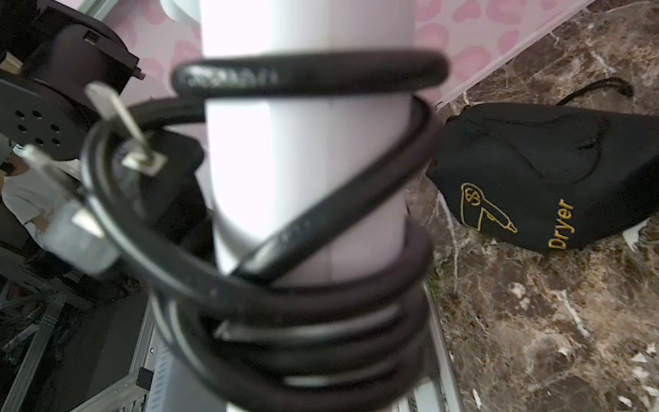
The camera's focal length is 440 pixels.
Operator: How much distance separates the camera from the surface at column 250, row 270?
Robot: ~0.062 metres
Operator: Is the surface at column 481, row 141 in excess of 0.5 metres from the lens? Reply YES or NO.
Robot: NO
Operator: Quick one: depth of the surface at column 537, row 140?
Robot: ~0.379 metres
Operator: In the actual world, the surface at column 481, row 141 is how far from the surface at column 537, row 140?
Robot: ~0.052 metres
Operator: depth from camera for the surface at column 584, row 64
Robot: ~0.510 metres
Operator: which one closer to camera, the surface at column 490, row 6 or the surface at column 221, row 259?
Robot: the surface at column 221, row 259
